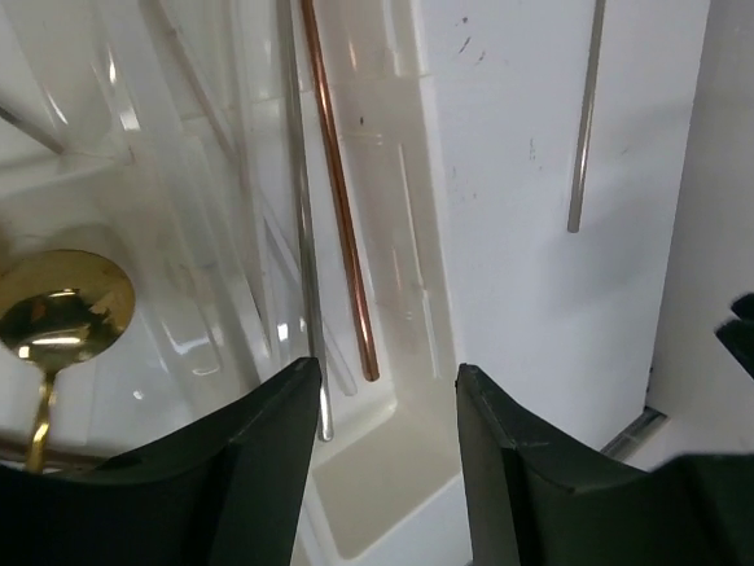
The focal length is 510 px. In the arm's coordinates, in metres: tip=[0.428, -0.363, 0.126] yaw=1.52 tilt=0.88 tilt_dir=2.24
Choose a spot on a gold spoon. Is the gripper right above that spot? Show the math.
Gold spoon: at (64, 303)
Where the gripper would land: (235, 293)
Offset right in the image ≈ -0.066 m
Offset up in the image ≈ 0.018 m
Image right, in the arm's axes = (cos(yaw), sin(yaw)) = (cos(1.52), sin(1.52)) = (0.051, 0.999)
Image up, in the arm's axes = (-sin(yaw), cos(yaw)) = (-0.999, 0.051)
Move = offset right * image right + offset up * image up = -0.066 * (0.051, 0.999) + 0.018 * (-0.999, 0.051) = (-0.021, -0.065) m
Target = tip + move = (0.428, -0.363) + (-0.021, -0.065) = (0.407, -0.428) m
Length of the move = sqrt((-0.021)^2 + (-0.065)^2) = 0.068 m
Lined up (within 0.02 m)? 0.068 >= 0.02, so no
